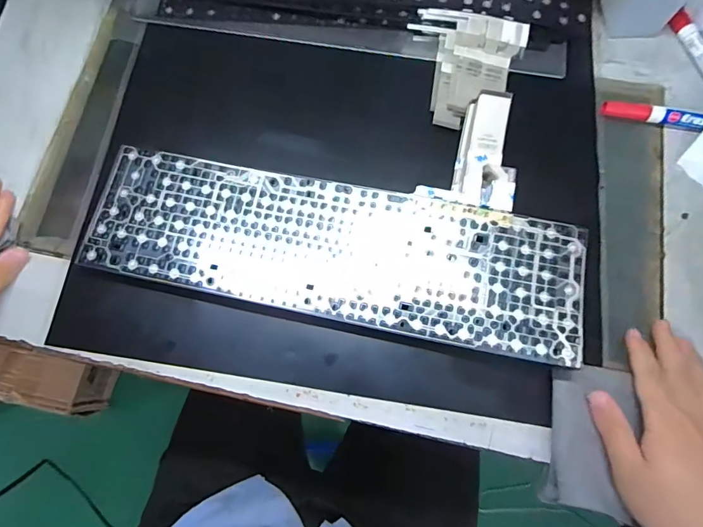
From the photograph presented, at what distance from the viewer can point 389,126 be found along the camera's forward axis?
42.7 cm

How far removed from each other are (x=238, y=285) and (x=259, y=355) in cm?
6.4

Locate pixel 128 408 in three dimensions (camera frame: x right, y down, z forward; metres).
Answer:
(-0.616, 0.399, 1.133)

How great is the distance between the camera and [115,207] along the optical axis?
1.236ft

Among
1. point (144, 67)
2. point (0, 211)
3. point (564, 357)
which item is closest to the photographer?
point (564, 357)

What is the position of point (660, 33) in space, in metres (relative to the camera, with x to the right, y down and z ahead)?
(0.326, -0.244, 0.472)

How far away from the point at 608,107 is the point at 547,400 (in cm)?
29.5

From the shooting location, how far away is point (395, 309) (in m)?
0.362

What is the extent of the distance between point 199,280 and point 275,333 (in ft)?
0.264

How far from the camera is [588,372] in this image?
37.4cm

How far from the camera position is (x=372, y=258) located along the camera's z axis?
371mm

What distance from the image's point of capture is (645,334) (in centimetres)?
38.6

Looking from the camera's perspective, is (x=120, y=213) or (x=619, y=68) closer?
(x=120, y=213)

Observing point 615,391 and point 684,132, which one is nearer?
point 615,391

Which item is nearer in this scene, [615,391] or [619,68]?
[615,391]

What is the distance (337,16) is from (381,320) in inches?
13.02

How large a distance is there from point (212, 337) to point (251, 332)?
3.5 centimetres

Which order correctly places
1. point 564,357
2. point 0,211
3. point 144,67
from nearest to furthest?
point 564,357
point 0,211
point 144,67

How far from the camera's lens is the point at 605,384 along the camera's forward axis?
36.7 centimetres

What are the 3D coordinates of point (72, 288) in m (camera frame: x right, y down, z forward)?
(-0.256, 0.023, 0.373)

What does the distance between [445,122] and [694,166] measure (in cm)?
24.6

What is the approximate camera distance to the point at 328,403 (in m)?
0.357

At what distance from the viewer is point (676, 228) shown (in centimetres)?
42.1
